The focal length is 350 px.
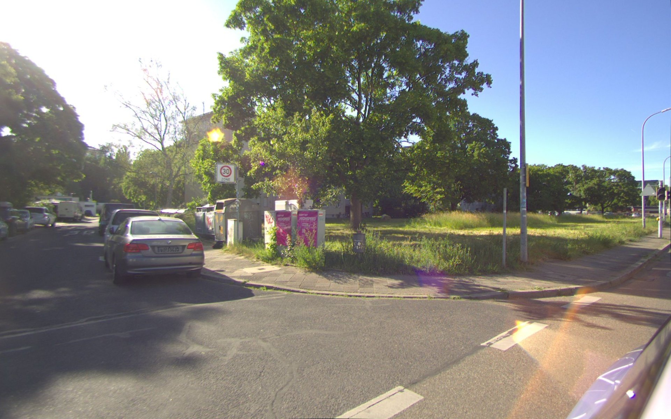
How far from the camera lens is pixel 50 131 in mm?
31246

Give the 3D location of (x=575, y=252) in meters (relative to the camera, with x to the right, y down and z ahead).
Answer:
(7.50, 1.39, 10.67)

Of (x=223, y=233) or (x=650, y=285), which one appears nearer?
(x=650, y=285)

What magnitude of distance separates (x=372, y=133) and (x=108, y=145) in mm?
29268

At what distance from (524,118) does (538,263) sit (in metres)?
3.69

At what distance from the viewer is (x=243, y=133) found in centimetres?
1595

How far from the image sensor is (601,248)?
43.9 feet

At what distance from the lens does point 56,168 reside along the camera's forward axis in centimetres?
3088

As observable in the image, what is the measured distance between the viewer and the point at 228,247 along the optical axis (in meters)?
12.5

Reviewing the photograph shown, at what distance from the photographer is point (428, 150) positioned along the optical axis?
58.0ft

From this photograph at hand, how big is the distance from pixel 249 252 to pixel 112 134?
28649mm

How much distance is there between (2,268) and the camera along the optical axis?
9.04 metres

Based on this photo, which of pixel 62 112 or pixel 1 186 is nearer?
pixel 1 186

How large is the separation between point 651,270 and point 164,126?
37025 mm

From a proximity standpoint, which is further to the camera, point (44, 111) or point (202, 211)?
point (44, 111)

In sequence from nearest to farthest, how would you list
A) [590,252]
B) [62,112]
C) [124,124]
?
[590,252], [124,124], [62,112]

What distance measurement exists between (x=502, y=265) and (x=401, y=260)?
2482 mm

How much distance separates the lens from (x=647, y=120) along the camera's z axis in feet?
84.3

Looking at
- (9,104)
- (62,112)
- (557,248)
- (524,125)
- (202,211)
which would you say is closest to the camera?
(524,125)

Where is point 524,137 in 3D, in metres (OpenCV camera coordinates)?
(5.16, -1.76, 9.27)

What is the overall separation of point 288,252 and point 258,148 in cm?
283

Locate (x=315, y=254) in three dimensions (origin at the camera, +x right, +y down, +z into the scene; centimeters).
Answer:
(-37, 115, 839)

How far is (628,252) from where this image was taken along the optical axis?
12.5m
